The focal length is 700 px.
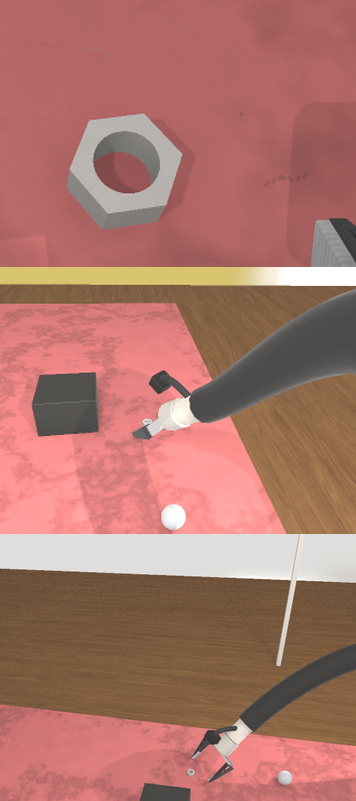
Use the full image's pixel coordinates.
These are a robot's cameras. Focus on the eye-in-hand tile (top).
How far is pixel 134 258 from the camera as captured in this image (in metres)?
0.14

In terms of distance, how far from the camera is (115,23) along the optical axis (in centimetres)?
16.0

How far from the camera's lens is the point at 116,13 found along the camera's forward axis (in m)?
0.16

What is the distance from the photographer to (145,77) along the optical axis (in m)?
0.15

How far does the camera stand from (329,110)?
0.16 meters

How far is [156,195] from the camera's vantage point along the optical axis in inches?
5.22

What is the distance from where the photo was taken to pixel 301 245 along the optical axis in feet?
0.48

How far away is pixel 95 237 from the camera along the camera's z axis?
13.7 centimetres
